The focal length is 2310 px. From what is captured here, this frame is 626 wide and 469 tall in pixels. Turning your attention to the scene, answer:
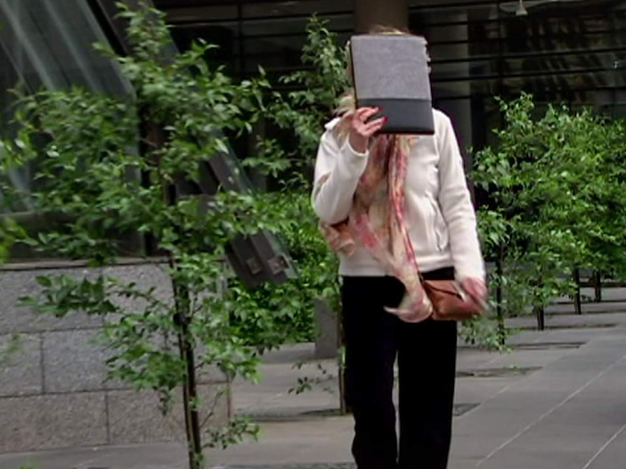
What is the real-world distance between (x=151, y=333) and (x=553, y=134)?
50.6 feet

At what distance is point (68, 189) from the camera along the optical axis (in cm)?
1124

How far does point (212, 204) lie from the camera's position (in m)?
11.2

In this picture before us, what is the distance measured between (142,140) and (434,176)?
3833mm

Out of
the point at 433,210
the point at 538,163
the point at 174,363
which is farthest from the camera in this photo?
the point at 538,163

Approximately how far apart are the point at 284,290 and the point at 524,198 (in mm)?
11407

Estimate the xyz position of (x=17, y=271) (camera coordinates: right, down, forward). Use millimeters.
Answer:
(-1782, 225, 13941)

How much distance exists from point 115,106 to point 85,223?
1.96ft

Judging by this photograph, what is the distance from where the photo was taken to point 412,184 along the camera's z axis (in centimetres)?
762

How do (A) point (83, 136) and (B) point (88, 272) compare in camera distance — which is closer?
(A) point (83, 136)

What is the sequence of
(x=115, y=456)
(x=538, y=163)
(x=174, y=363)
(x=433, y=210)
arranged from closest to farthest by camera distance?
(x=433, y=210), (x=174, y=363), (x=115, y=456), (x=538, y=163)

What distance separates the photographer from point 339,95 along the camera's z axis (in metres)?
15.2

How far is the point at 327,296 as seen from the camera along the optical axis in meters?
14.7

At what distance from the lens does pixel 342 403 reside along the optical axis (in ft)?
53.4

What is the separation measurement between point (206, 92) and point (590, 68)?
1549 inches

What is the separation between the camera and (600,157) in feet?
97.7

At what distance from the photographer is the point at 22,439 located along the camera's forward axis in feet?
45.9

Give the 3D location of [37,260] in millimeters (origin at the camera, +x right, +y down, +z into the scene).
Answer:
(-1681, 158, 14128)

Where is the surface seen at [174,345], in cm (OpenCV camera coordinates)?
(-72, 58, 1203)

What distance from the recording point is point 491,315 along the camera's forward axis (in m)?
19.7

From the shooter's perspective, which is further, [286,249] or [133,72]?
[286,249]

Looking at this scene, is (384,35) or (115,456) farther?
(115,456)

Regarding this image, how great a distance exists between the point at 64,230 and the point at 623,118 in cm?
3417
